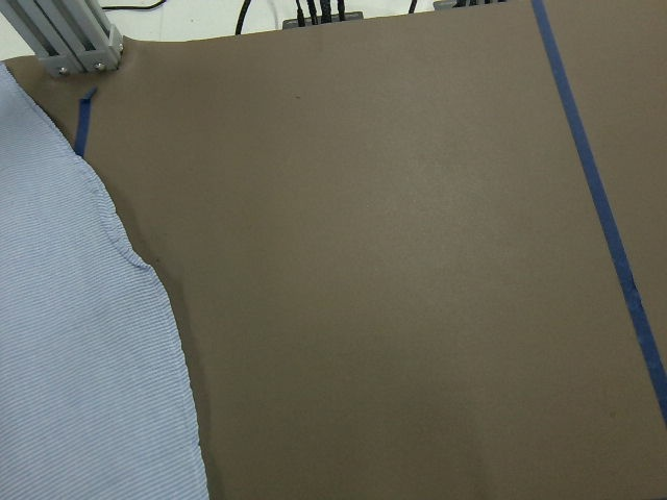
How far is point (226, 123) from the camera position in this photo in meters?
0.40

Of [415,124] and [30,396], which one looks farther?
[415,124]

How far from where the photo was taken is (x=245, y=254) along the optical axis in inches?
13.80

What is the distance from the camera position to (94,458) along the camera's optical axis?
0.30 metres

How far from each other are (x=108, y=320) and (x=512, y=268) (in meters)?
0.28

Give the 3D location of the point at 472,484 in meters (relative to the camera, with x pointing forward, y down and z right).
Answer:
(0.281, 0.138, 0.080)

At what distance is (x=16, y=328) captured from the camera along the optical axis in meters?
0.34

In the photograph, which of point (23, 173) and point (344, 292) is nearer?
point (344, 292)

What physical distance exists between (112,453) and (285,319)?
133 mm

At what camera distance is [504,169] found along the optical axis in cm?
36.3

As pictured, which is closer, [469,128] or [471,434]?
[471,434]

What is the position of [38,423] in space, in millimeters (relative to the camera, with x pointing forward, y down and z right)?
(308, 113, -191)

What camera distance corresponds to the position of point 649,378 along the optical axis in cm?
29.7

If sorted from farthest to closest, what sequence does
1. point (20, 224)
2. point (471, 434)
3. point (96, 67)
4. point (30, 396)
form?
point (96, 67) → point (20, 224) → point (30, 396) → point (471, 434)

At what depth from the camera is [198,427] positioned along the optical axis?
11.97 inches

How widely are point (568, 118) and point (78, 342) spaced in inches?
15.62

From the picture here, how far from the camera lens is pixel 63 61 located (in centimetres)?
41.3

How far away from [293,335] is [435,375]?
9.6 centimetres

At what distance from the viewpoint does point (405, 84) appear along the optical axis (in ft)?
1.32

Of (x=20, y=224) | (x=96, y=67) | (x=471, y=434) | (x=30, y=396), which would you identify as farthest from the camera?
(x=96, y=67)

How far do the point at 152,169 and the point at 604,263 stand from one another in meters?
0.34

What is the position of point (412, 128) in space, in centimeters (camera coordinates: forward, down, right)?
(38.4, -9.6, 6.2)

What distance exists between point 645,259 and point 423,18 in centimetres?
27.1
